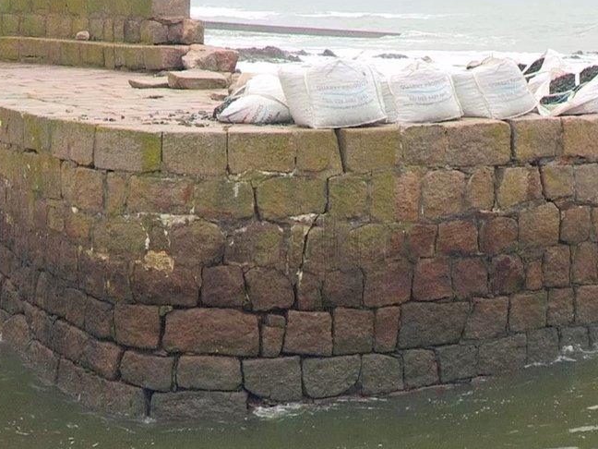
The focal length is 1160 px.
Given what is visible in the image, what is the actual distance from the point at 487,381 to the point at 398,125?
69.5 inches

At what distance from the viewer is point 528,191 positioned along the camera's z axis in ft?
24.8

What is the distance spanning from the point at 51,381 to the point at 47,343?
28 centimetres

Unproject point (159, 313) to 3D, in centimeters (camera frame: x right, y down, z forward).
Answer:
(-83, 53, 685)

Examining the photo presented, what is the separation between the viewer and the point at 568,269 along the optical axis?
309 inches

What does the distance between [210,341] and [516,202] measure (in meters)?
2.20

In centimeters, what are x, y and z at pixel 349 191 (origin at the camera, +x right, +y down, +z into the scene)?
(30, -20, 697)

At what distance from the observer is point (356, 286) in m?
7.08

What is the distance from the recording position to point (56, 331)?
7505 millimetres

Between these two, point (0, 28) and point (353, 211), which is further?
point (0, 28)

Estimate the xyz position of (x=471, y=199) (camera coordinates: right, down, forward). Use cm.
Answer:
(108, -16, 734)

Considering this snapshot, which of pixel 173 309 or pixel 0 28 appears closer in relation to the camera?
pixel 173 309

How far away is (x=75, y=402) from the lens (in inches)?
281

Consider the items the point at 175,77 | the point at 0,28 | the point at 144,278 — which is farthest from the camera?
the point at 0,28

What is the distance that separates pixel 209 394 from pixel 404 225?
1.57 meters

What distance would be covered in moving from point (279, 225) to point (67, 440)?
68.1 inches

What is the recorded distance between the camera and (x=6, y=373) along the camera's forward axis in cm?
776

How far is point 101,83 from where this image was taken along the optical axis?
11.1 meters

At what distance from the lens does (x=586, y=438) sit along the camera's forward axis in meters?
6.74

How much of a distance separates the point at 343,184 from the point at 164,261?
3.80ft

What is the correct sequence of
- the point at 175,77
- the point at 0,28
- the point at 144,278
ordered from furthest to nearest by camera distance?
the point at 0,28 > the point at 175,77 > the point at 144,278

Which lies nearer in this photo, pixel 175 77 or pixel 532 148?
pixel 532 148

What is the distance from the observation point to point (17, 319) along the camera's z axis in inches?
325
